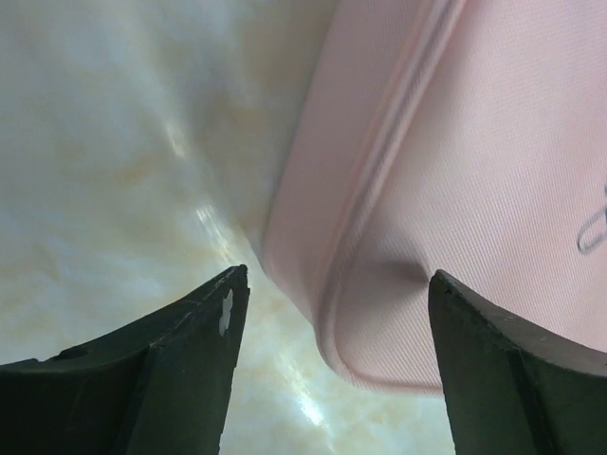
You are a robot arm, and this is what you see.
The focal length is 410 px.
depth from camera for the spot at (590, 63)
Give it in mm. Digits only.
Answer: 155
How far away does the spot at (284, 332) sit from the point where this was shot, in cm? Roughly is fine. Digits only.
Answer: 26
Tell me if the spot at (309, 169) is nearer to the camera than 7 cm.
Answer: No
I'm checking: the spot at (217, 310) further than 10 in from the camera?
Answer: No
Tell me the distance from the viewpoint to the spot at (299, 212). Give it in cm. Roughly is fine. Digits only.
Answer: 17
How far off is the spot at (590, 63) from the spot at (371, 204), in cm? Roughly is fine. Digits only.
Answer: 11
